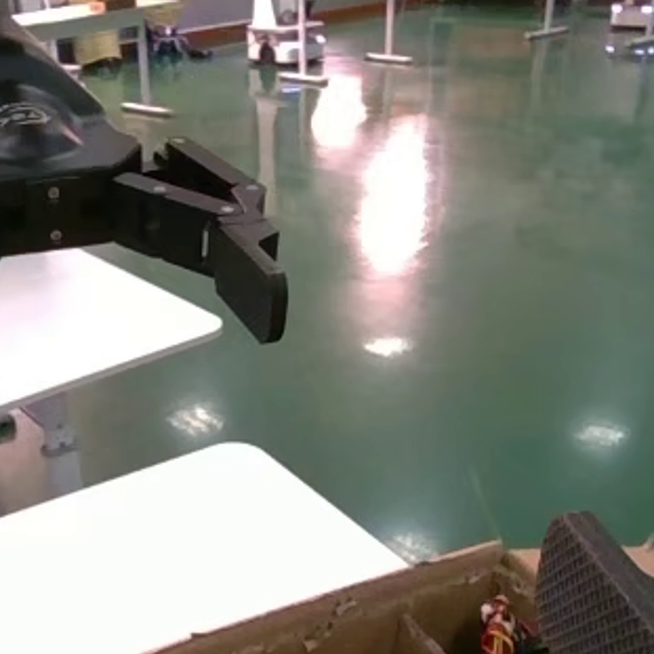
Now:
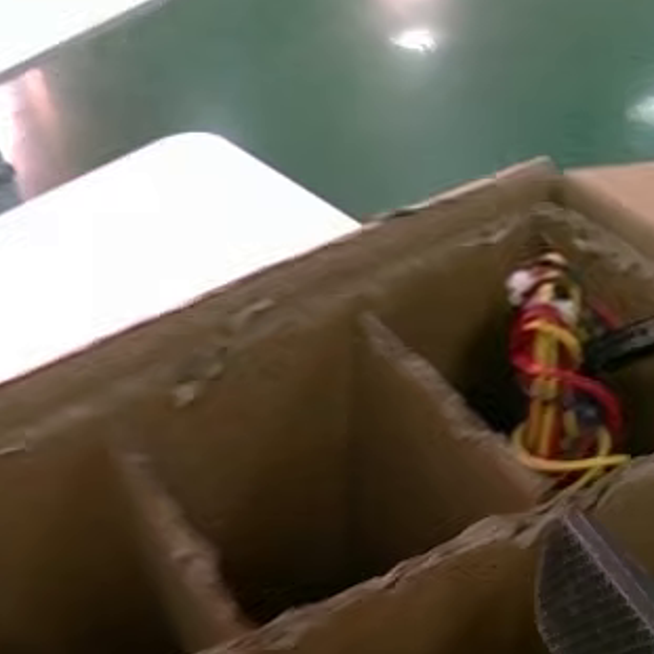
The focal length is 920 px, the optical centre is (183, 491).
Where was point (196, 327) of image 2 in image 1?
[319, 610]
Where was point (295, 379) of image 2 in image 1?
[363, 643]
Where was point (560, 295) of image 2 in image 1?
[505, 618]
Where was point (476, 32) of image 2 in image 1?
[443, 365]
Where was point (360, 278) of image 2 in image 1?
[402, 595]
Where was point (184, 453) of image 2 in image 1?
out of view
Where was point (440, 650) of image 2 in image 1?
out of view
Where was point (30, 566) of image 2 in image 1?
out of view
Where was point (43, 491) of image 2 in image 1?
out of view
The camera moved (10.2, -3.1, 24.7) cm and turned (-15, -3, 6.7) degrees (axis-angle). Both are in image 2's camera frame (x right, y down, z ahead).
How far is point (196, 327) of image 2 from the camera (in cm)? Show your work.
Match in image 1: (319, 610)
Lens distortion: small
Corrected for the turn = (319, 610) rotated by (15, 3, -6.7) degrees = (368, 348)
Disparity in x = 368 − 196 = 172 px
Pixels from centre = 368 − 183 = 185 px
Depth = (focal length × move right − pixels from centre × move ahead) / disparity = (920 × 10.2 − 185 × 24.7) / 172 = (9384 − 4569.5) / 172 = 4814.5 / 172 = 28.0 cm
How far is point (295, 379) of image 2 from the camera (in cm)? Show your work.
Match in image 1: (363, 643)
Lens distortion: small
Corrected for the turn = (363, 643) rotated by (15, 3, -6.7) degrees = (415, 376)
Disparity in x = 415 − 295 = 120 px
Pixels from centre = 415 − 183 = 232 px
Depth = (focal length × move right − pixels from centre × move ahead) / disparity = (920 × 10.2 − 232 × 24.7) / 120 = (9384 − 5730.4) / 120 = 3653.6 / 120 = 30.4 cm
